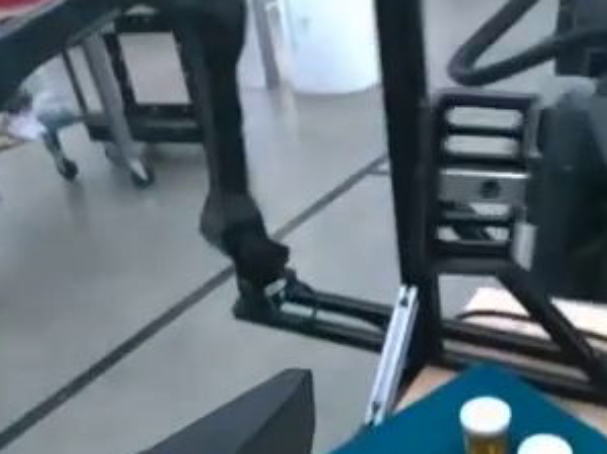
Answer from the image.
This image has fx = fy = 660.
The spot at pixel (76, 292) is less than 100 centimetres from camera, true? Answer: no
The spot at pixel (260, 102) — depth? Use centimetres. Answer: It's about 497.8 centimetres away.
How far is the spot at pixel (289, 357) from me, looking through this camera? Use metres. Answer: Depth: 2.248 metres.
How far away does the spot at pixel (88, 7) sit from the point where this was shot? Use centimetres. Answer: It's about 72.9 centimetres away.
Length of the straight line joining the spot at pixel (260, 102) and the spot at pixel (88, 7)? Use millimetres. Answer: It's about 4303 millimetres.
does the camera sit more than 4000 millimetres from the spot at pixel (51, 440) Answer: no
